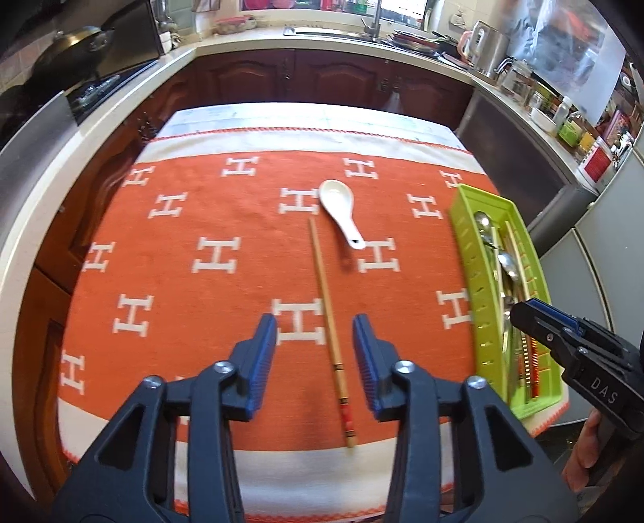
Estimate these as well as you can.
> distance from camera to the white ceramic spoon at <340, 211> in centimeters? Digits only.
28.6
> How much depth separates the single wooden chopstick at <329, 326> from the green utensil tray at <467, 257> in centimeters? Digits only.
4.8
> Estimate depth: the spot at <236, 293>. [centimeters] Digits only.
22.8
> From where this photo was taken, how far away is the spot at <434, 270> in centimeters? Digits only.
26.5
> Which of these two is further from the camera: the spot at <232, 140>, the spot at <368, 293>?
spot at <232, 140>
> Is the spot at <508, 215> further away from the camera than the spot at <349, 324>? (yes/no)
yes
> what's the real distance the green utensil tray at <467, 257> to the single wooden chopstick at <329, 326>
[centimeters] Digits only.
19.1
> what depth is the spot at <317, 294> at
[centimeters] Digits only.
23.6
